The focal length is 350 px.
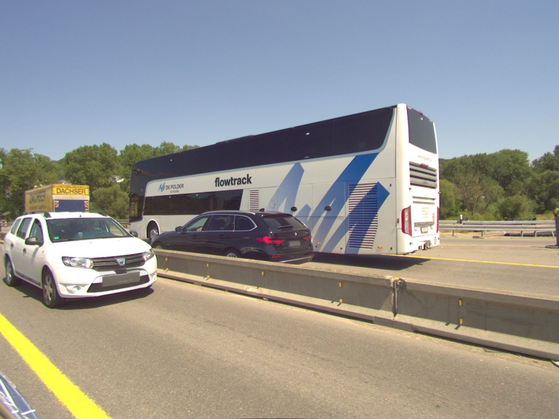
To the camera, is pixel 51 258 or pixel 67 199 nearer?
pixel 51 258

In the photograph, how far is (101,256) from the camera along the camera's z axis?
6965 millimetres

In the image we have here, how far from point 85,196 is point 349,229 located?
24.6 metres

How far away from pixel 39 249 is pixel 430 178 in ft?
28.0

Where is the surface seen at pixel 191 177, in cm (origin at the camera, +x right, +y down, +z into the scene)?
(-345, -123, 1363)

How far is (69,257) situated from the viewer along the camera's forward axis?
21.6 feet

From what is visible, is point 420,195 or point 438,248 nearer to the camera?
point 420,195

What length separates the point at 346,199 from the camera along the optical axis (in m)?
9.11

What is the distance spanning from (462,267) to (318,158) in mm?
4531

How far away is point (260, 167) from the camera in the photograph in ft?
36.4

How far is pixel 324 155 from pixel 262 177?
2.37m

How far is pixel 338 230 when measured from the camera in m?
9.26

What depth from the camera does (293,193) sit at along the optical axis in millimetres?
10199

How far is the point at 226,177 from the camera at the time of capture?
480 inches

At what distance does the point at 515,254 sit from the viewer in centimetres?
1108

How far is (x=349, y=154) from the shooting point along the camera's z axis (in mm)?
8979

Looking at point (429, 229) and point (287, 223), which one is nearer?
point (287, 223)

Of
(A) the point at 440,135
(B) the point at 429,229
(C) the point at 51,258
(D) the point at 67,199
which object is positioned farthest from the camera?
(D) the point at 67,199

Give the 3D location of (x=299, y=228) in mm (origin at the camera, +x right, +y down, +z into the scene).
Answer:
(417, 382, 7321)

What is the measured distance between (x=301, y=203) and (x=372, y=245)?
2411mm

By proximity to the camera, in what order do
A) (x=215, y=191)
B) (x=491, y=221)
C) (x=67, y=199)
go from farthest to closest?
(x=67, y=199), (x=491, y=221), (x=215, y=191)

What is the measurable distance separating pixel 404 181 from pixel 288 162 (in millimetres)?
3537

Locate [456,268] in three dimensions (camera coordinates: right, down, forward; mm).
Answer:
(4326, 1393, 8557)
